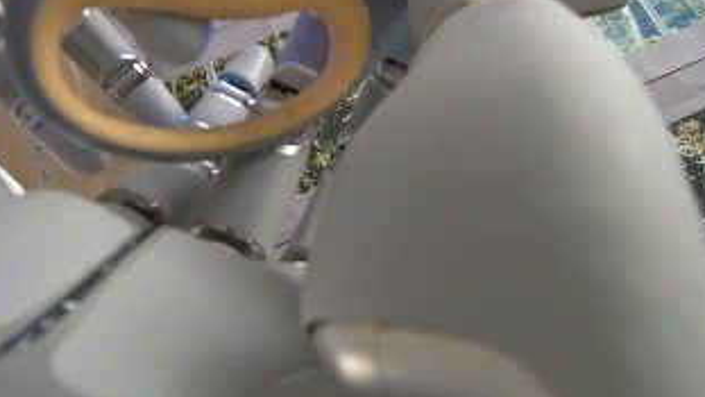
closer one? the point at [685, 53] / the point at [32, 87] The point at [32, 87].
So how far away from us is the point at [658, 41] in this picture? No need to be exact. 63 centimetres.
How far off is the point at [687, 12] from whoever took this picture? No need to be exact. 63 centimetres.
